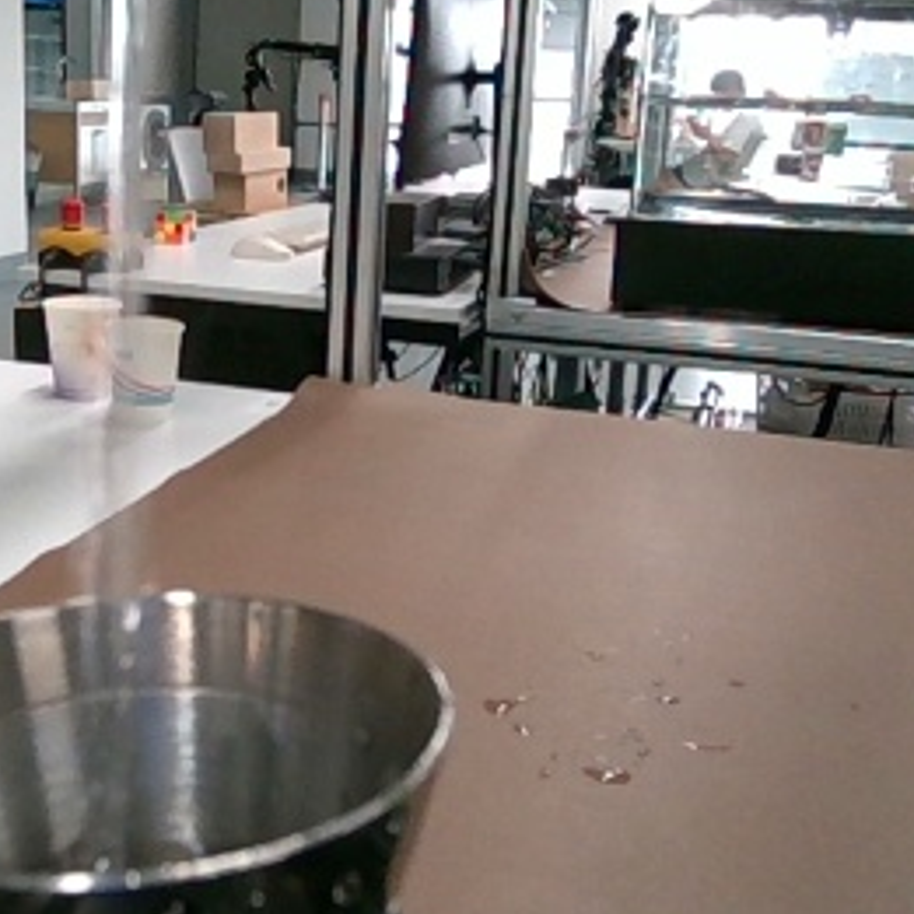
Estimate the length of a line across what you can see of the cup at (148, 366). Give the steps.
Actual size ≈ 9.2 cm
Edges: (148, 316), (148, 421)
Apparent size = 421 − 316 = 105 px
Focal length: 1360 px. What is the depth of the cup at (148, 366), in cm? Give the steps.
Distance from the camera = focal length × actual size ÷ apparent size = 1360 × 9.2 ÷ 105 = 119.2 cm
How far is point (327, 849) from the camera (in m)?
0.096
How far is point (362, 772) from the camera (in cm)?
12.5
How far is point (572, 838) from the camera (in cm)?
54.2
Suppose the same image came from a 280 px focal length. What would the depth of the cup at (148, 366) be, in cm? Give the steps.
Distance from the camera = focal length × actual size ÷ apparent size = 280 × 9.2 ÷ 105 = 24.5 cm
